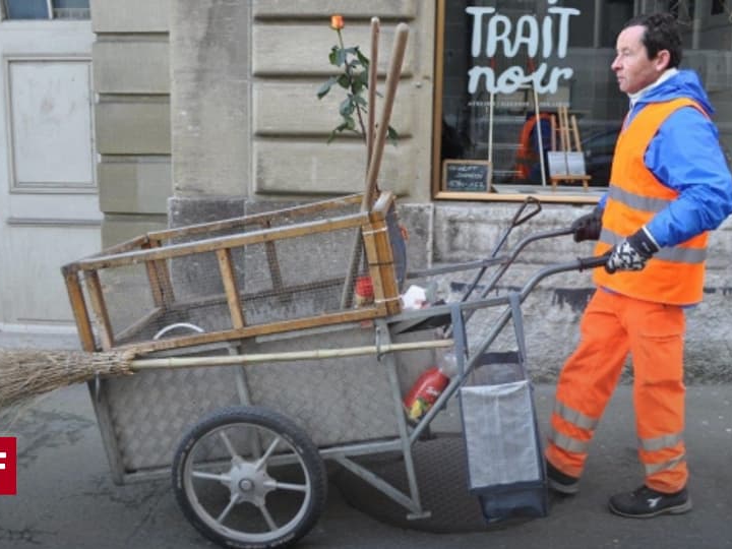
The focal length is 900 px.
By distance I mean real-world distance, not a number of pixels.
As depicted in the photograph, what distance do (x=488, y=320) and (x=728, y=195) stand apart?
92.2 inches

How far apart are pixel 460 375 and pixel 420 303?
42 cm

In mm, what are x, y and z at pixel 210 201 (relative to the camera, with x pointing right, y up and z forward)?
(-950, 446, 5555)

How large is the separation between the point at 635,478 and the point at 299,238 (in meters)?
1.95

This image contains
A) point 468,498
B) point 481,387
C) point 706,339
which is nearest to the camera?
point 481,387

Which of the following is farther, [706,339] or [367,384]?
[706,339]

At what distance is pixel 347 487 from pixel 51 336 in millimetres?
3395

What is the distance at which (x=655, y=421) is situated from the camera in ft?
11.6

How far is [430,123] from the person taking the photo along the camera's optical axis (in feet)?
18.1

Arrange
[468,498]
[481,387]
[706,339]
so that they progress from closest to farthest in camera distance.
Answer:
[481,387] → [468,498] → [706,339]

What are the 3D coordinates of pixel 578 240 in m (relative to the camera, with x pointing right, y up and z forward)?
(0.93, 0.15, 3.92)

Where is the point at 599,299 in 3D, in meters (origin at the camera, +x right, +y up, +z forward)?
(0.96, -0.10, 3.72)

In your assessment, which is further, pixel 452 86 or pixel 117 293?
pixel 452 86

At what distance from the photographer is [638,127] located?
3419mm

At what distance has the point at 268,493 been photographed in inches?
141

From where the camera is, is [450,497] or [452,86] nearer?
[450,497]

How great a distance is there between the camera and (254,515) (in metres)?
3.62

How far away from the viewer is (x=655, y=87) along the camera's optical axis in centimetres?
343

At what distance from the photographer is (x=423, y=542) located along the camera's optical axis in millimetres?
3519

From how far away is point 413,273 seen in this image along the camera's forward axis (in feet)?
12.7

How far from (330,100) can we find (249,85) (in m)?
0.52

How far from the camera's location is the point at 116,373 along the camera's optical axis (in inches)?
128

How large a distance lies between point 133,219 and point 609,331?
141 inches
